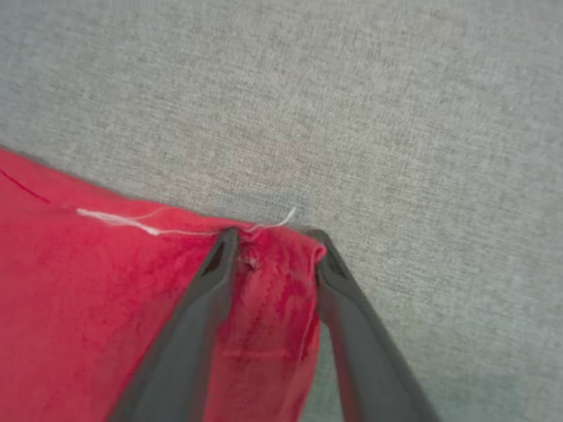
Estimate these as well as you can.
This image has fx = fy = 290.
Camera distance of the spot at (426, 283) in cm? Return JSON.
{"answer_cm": 10}
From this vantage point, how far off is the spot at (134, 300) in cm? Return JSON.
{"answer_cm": 10}
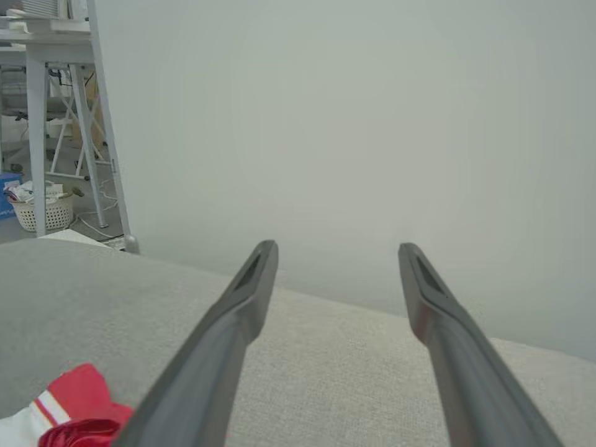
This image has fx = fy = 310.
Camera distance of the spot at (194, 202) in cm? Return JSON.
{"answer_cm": 76}
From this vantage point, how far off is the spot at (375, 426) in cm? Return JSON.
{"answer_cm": 28}
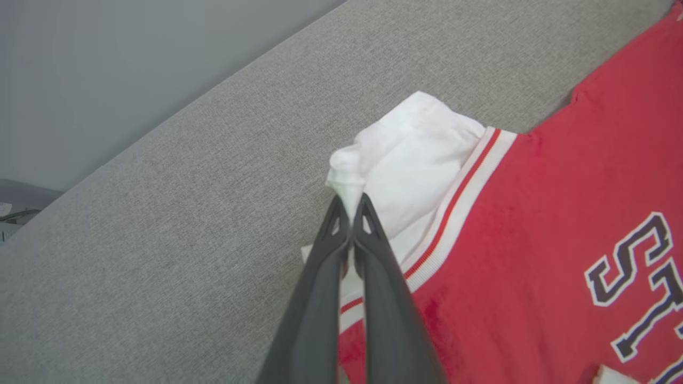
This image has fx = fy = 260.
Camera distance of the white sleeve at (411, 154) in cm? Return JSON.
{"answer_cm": 16}
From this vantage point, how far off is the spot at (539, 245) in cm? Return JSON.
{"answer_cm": 15}
